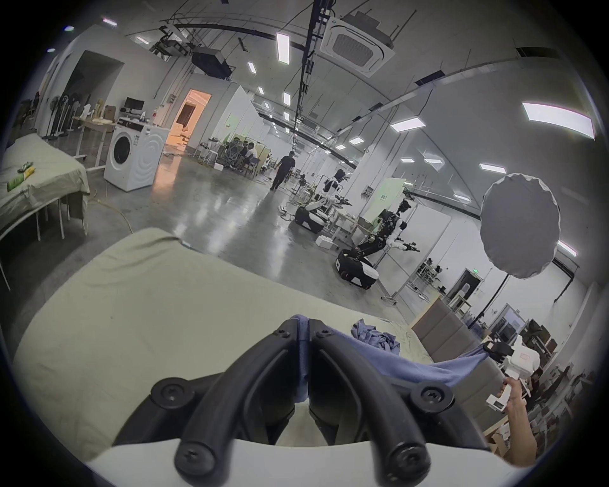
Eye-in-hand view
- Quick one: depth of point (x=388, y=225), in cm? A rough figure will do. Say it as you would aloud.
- two hundred fifty-one centimetres
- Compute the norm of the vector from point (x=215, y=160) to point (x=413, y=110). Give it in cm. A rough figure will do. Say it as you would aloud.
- six hundred eighty-three centimetres
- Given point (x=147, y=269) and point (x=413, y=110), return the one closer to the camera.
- point (x=147, y=269)
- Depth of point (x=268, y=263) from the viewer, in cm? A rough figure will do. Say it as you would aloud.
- two hundred two centimetres
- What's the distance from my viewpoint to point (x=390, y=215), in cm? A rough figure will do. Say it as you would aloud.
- two hundred forty-eight centimetres
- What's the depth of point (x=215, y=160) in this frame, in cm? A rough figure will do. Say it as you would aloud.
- four hundred ninety-four centimetres
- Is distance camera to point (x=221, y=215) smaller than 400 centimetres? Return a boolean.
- true
